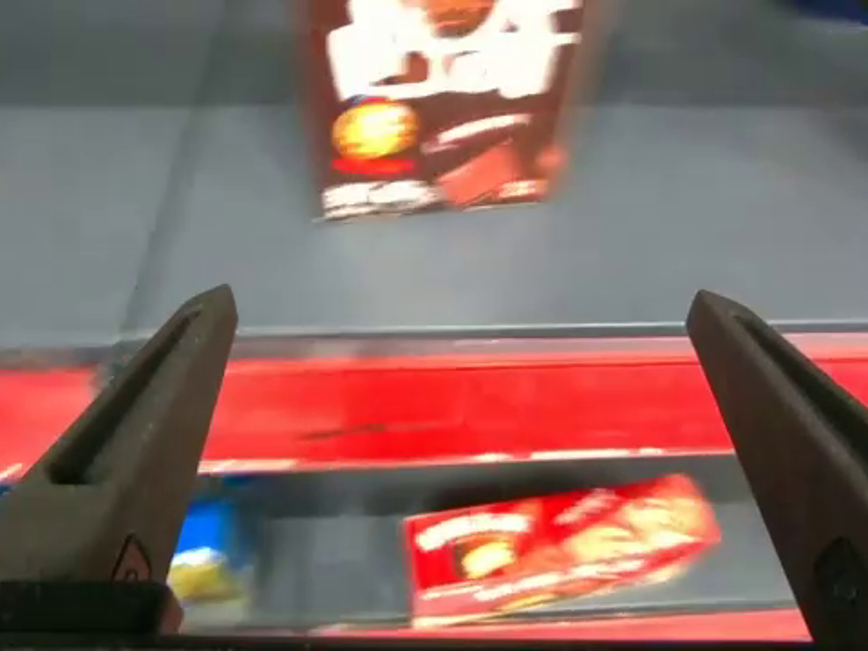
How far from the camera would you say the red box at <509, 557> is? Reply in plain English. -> The red box at <509, 557> sits 459 millimeters from the camera.
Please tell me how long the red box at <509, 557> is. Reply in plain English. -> The real-world length of the red box at <509, 557> comes to approximately 248 millimeters.
